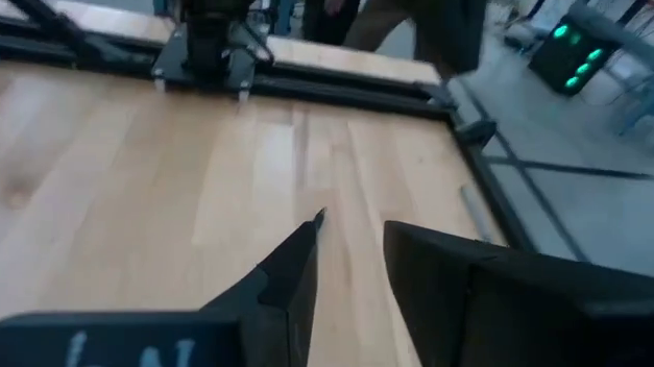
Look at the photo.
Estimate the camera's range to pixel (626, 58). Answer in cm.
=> Its depth is about 280.5 cm.
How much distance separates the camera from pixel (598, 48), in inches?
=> It's about 102.2 in away.
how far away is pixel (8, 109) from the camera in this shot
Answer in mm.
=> Around 362 mm.
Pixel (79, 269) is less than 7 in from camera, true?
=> no
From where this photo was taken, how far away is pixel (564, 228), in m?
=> It's 1.714 m away.
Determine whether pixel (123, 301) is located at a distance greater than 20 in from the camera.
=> no
